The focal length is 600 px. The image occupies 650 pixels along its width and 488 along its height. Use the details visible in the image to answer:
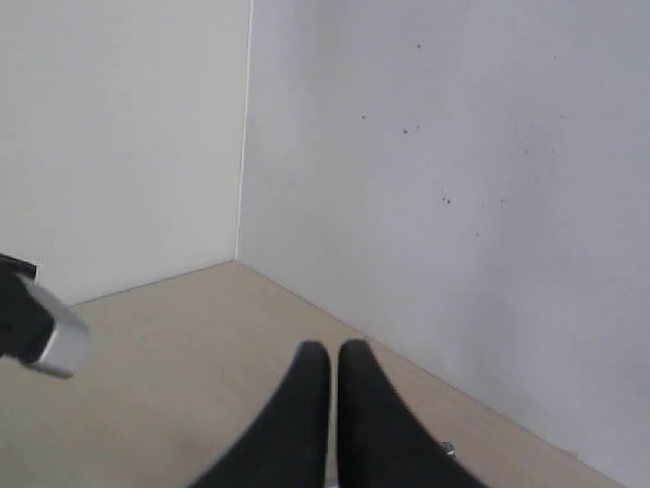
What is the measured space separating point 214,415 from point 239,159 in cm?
61.6

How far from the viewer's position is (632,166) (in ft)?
2.522

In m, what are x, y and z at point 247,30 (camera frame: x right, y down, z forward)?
(-0.160, -0.442, 1.232)

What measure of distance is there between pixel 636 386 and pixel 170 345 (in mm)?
760

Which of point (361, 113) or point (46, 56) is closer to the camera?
point (46, 56)

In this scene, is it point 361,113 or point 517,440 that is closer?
point 517,440

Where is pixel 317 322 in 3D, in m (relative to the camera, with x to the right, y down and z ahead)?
(-0.015, 0.162, 1.240)

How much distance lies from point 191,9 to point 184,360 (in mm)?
646

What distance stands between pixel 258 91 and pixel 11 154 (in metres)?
0.500

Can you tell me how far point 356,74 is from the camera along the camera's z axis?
107.2 centimetres

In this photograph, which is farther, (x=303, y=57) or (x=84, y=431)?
(x=303, y=57)

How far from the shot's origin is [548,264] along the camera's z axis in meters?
0.878

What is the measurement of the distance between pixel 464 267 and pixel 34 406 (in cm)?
69.1

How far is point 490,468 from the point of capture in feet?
2.899

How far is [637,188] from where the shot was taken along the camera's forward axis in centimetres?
76.9

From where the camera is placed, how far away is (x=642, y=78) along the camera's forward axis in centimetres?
73.9

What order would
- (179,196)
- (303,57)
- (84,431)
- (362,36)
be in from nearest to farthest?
(84,431), (362,36), (303,57), (179,196)

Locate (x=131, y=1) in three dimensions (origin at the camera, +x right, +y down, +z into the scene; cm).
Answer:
(-33.3, -41.7, 103.2)

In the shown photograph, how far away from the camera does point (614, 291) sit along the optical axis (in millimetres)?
817

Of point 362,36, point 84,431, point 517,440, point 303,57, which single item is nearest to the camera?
point 84,431

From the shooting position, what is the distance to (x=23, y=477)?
77.7 centimetres

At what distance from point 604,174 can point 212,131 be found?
784 mm

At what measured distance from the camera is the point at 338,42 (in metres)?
1.088
